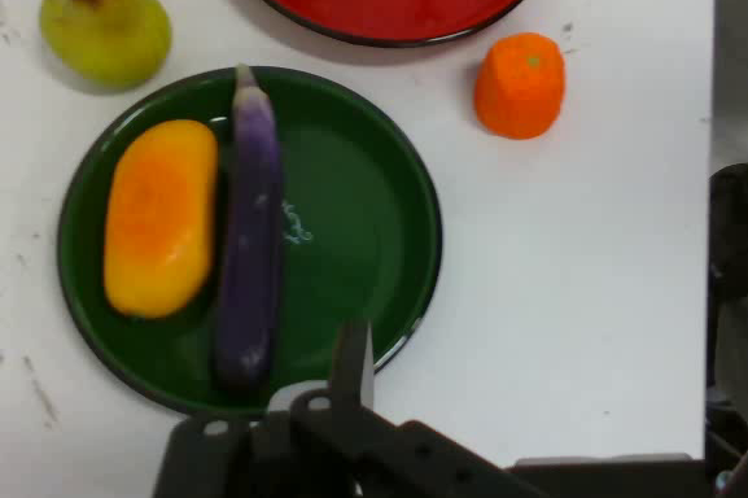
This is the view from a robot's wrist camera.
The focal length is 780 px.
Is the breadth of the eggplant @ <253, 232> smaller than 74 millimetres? yes
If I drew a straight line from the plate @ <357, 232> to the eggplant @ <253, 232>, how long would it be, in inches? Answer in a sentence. A straight line from the plate @ <357, 232> to the eggplant @ <253, 232> would be 2.8 inches long.
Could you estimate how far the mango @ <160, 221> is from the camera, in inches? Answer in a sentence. The mango @ <160, 221> appears at a camera distance of 17.3 inches.
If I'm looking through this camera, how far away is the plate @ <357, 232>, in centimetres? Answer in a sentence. The plate @ <357, 232> sits 49.2 centimetres from the camera.
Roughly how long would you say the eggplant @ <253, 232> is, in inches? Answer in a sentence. A ruler laid along the eggplant @ <253, 232> would read about 7.1 inches.
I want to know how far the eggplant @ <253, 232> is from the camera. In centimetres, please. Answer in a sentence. Along the camera's viewing axis, the eggplant @ <253, 232> is 44.6 centimetres out.
